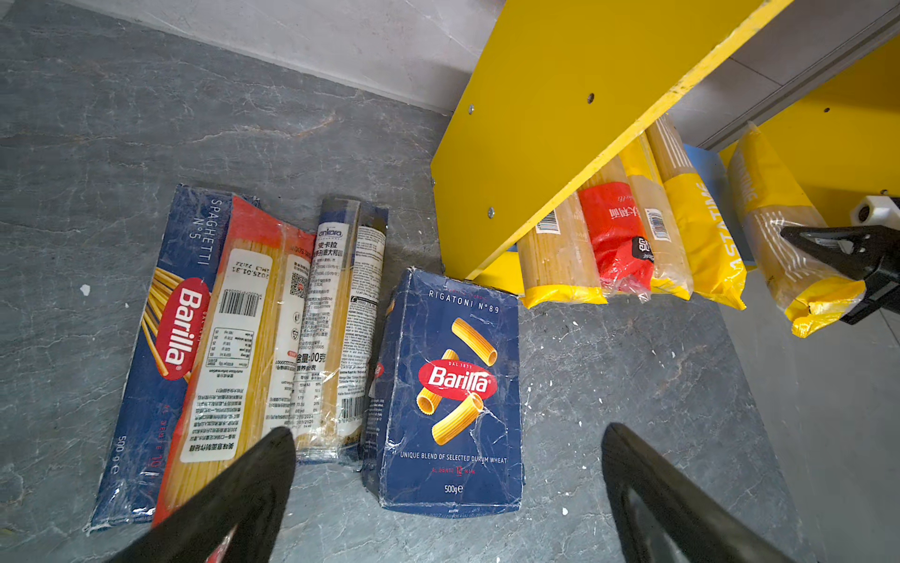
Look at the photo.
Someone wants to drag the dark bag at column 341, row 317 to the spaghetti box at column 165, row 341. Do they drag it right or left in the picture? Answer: left
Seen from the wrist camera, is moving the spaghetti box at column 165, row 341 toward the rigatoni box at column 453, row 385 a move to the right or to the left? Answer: right
